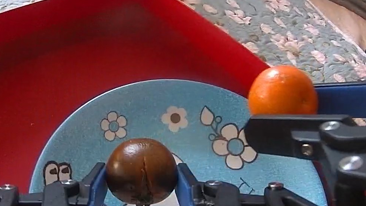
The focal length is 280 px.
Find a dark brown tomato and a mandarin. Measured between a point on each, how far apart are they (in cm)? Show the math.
Dark brown tomato: at (140, 170), depth ≈ 13.2 cm
Mandarin: at (282, 91), depth ≈ 12.1 cm
Difference in the image plane ≈ 7.8 cm
Depth difference = 13.2 - 12.1 = 1.1 cm
Total distance = √(difference in the image plane² + depth difference²) = √(7.8² + 1.1²) = 7.9 cm
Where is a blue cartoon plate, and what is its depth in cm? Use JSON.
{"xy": [179, 116], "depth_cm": 23.0}
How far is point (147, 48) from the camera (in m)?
0.302
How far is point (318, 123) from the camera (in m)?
0.096
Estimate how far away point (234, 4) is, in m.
0.427
